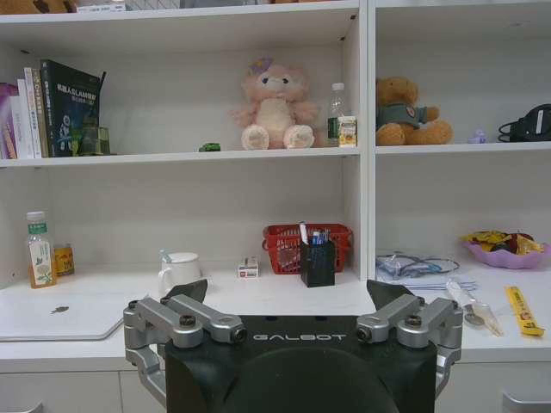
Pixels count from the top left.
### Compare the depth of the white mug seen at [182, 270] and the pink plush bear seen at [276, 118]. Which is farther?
The pink plush bear

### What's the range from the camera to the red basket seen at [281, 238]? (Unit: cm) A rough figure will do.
92 centimetres

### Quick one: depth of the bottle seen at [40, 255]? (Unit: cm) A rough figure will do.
90 centimetres

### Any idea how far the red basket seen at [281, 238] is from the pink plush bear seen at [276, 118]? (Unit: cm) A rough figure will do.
33 centimetres

